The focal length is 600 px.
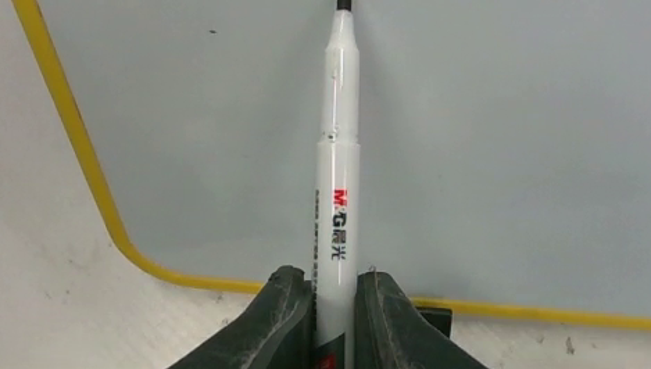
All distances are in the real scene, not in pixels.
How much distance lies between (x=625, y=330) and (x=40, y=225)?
0.24 metres

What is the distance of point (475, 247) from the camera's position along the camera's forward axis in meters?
0.20

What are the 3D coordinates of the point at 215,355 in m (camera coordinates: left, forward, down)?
(0.016, 0.087, 0.025)

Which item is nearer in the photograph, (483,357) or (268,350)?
(268,350)

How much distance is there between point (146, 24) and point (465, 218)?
10.7 centimetres

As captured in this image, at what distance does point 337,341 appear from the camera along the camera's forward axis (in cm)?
12.4

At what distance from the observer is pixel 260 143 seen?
17.0 centimetres

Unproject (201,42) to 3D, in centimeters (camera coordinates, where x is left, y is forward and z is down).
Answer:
(3.0, 15.0, -3.5)

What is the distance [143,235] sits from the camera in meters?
0.21

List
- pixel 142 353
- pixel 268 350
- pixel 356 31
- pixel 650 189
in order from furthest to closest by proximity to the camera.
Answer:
pixel 142 353
pixel 650 189
pixel 356 31
pixel 268 350

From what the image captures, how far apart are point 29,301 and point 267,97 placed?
0.16m

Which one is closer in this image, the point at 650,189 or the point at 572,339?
the point at 650,189

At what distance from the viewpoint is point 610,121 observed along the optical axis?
15.5cm

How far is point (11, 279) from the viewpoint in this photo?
25.8 cm

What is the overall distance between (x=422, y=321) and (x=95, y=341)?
18.6 cm

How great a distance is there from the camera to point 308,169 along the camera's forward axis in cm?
17.6

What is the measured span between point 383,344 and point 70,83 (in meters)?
0.12

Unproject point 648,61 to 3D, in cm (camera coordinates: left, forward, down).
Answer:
(-7.7, 14.1, -2.9)

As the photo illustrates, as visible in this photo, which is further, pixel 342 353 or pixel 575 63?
pixel 575 63

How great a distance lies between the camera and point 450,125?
0.16 metres

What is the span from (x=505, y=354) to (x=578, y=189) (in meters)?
0.08

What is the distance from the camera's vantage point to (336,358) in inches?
4.78

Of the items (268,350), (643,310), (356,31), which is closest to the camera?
(268,350)
